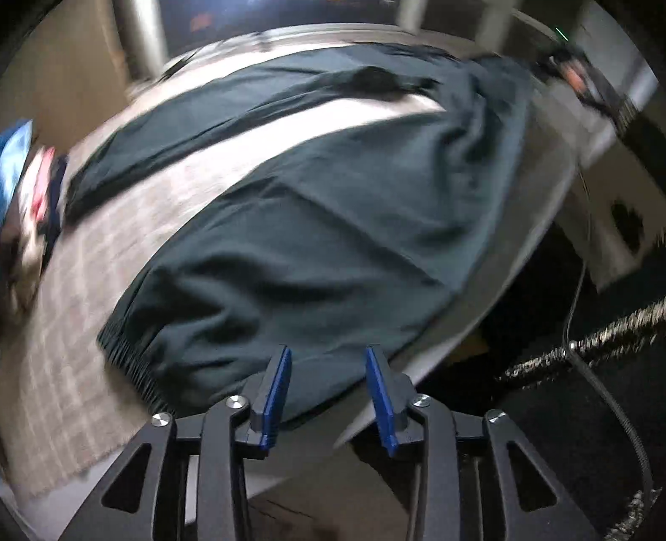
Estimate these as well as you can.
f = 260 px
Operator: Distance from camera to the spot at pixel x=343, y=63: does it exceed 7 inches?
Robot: Yes
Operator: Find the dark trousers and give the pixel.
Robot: x=315, y=233
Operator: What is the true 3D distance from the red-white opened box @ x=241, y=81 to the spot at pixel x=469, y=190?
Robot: I don't see a red-white opened box.
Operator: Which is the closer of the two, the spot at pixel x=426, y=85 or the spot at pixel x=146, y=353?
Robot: The spot at pixel x=146, y=353
